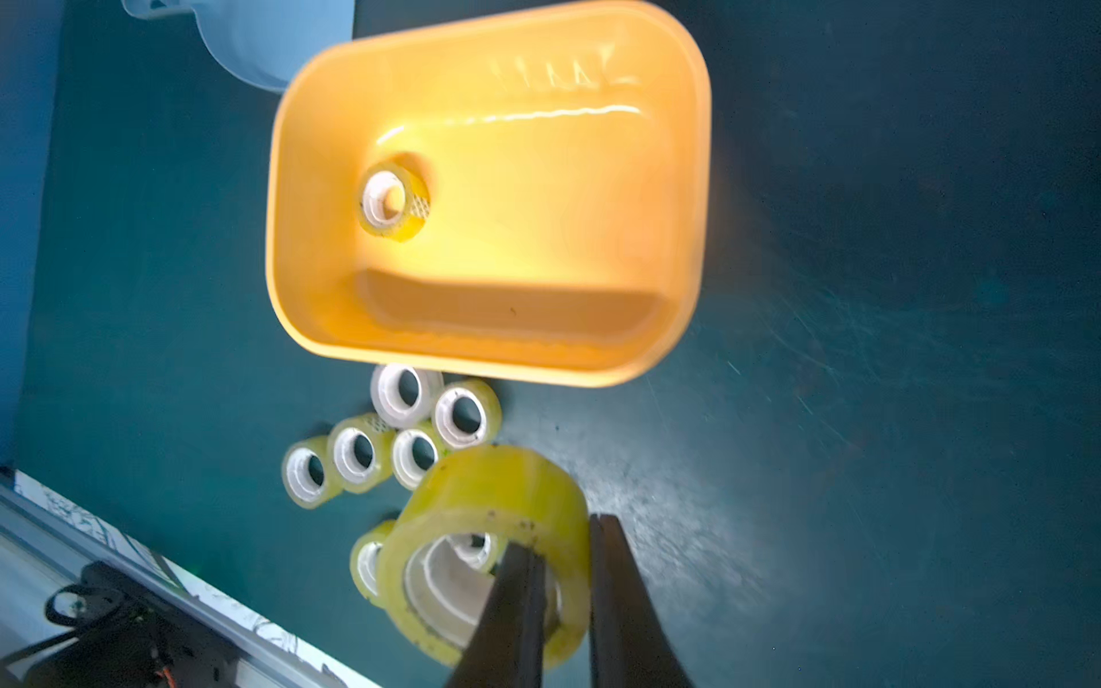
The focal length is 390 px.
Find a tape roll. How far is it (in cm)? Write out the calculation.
Location: (361, 476)
Edge pixels: (349, 418), (380, 482)
Apparent span = sqrt((380 - 349)^2 + (482 - 418)^2) = 71 px
Actual span ≈ 4.7 cm
Depth = focal length * actual span / apparent span = 390 * 4.7 / 71 = 25.8 cm
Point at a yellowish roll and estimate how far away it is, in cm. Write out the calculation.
Location: (307, 493)
Edge pixels: (299, 442), (320, 504)
Apparent span = sqrt((320 - 299)^2 + (504 - 442)^2) = 65 px
Actual span ≈ 4.5 cm
Depth = focal length * actual span / apparent span = 390 * 4.5 / 65 = 27.0 cm
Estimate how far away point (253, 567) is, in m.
0.317
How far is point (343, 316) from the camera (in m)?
0.252
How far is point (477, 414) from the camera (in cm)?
26.1
